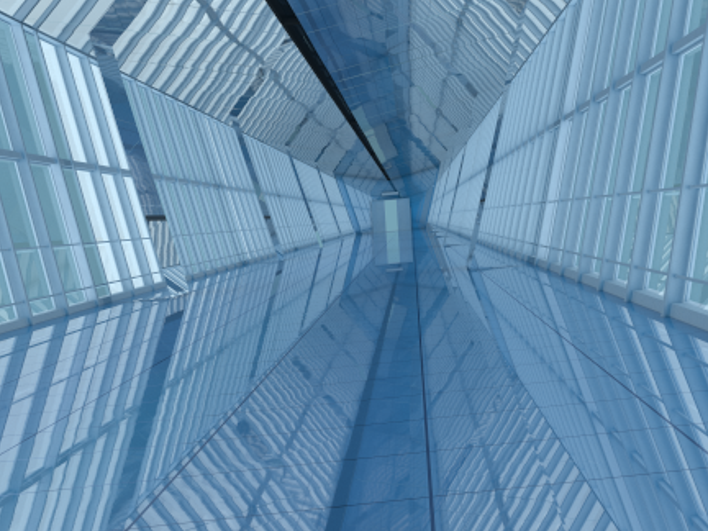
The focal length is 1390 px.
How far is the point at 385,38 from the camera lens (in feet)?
78.3

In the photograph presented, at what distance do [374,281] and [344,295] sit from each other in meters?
3.78

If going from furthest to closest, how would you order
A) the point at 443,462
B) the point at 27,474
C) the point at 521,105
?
the point at 521,105 → the point at 27,474 → the point at 443,462

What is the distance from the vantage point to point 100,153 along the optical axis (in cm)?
2423

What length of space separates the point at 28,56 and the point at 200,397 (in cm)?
1577

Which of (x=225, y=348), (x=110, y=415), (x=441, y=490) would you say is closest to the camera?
(x=441, y=490)

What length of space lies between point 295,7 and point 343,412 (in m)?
11.1

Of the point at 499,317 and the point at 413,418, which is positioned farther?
the point at 499,317

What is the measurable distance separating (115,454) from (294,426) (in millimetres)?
842

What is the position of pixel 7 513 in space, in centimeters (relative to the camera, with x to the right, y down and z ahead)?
(-125, 82, 591)

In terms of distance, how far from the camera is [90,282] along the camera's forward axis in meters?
23.8

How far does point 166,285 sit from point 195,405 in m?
15.6

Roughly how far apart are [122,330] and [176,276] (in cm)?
866

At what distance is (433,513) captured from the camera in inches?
198

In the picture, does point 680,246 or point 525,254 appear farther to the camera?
point 525,254

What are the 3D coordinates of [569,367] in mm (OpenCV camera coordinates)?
(1249, 565, 8713)

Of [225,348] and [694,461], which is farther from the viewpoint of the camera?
[225,348]

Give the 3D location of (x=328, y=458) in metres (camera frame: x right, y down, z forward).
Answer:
(-0.09, 0.73, 6.38)

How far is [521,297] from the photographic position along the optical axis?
51.4 feet

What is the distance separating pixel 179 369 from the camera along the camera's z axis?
440 inches

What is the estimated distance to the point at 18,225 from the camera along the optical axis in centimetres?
3575

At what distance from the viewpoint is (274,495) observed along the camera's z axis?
18.6ft

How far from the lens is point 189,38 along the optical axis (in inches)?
904
